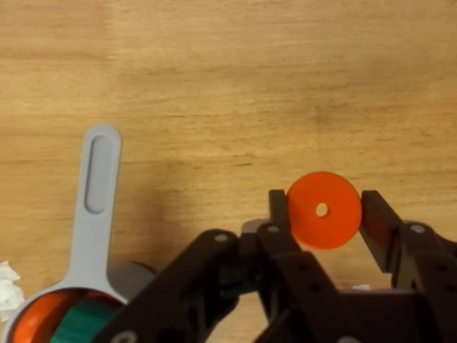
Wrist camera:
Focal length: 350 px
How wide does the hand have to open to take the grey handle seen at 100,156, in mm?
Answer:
19 mm
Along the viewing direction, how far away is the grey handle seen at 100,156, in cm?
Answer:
18.0 cm
